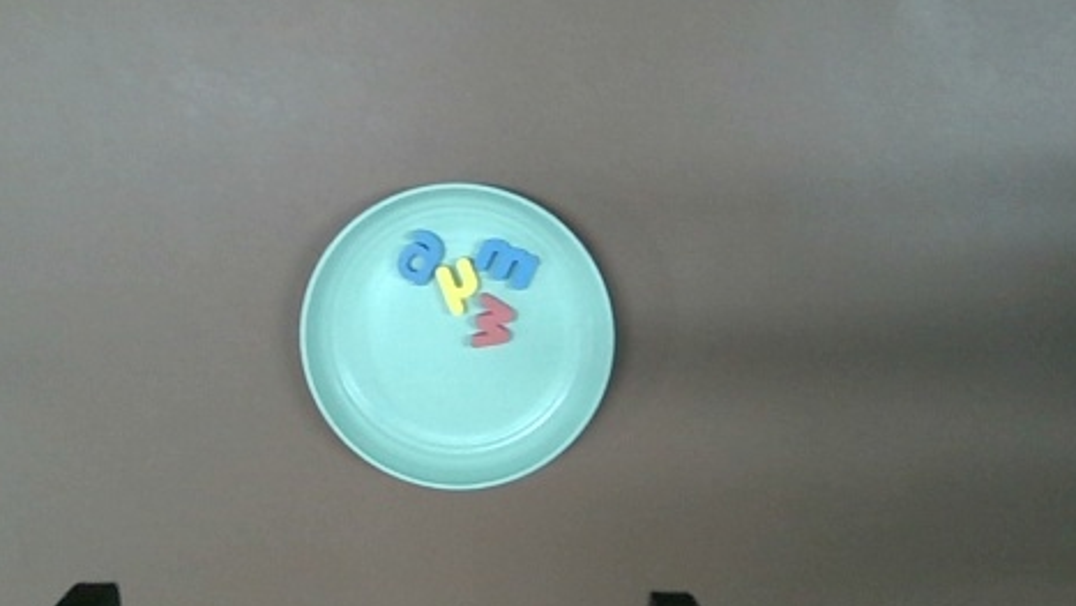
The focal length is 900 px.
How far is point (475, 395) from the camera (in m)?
0.592
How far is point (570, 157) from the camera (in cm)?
57.0
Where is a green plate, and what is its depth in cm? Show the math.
Pixel: (443, 408)
Opposite edges: (300, 337), (614, 337)
Size in pixels = 614 − 300 = 314 px
Real size ≈ 20.0 cm
Depth = focal length × real size ÷ size in pixels = 900 × 20.0 ÷ 314 = 57.3 cm
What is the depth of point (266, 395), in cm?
60.8
